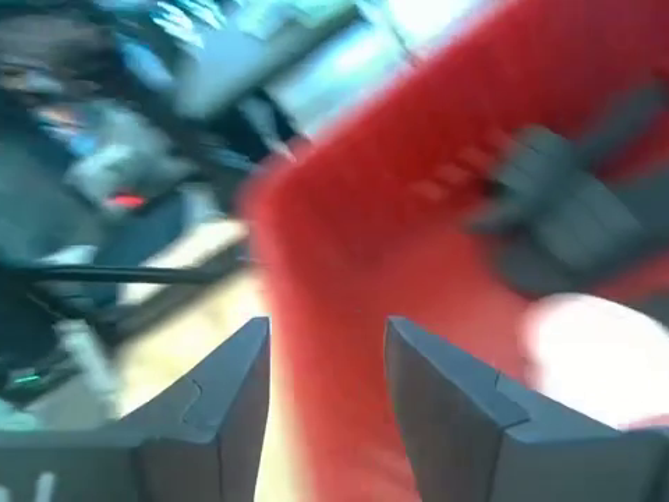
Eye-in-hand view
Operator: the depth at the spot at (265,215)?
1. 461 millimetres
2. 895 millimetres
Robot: 1
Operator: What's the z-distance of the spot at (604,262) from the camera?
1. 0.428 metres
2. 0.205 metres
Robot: 1
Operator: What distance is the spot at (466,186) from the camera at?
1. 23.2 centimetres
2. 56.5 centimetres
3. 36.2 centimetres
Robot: 2
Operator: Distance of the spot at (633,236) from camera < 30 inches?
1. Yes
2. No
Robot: 1
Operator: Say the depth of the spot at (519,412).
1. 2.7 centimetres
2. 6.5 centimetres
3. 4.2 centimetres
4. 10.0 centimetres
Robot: 2
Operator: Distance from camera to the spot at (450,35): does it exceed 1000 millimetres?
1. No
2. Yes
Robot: 1
